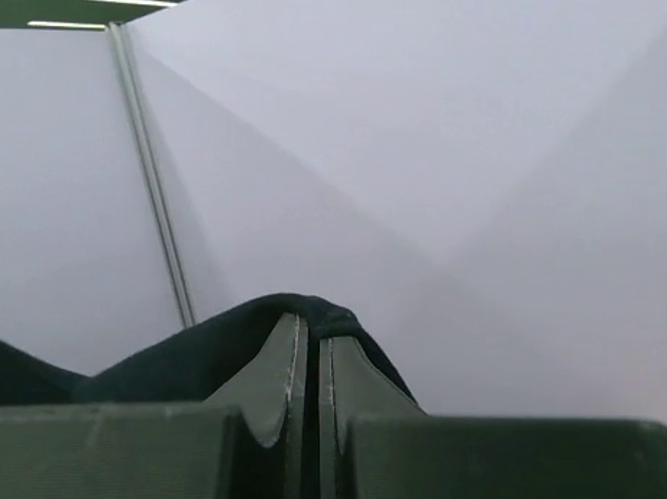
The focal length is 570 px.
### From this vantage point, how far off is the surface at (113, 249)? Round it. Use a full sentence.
The estimated depth of the surface at (113, 249) from the camera is 117 cm.

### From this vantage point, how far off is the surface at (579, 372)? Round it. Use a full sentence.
The estimated depth of the surface at (579, 372) from the camera is 89 cm.

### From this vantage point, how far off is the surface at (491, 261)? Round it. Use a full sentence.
The estimated depth of the surface at (491, 261) from the camera is 91 cm.

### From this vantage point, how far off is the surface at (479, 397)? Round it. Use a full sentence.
The estimated depth of the surface at (479, 397) from the camera is 99 cm.

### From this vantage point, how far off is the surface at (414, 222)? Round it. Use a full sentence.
The estimated depth of the surface at (414, 222) from the camera is 96 cm.

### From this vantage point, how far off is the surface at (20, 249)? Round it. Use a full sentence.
The estimated depth of the surface at (20, 249) from the camera is 101 cm.

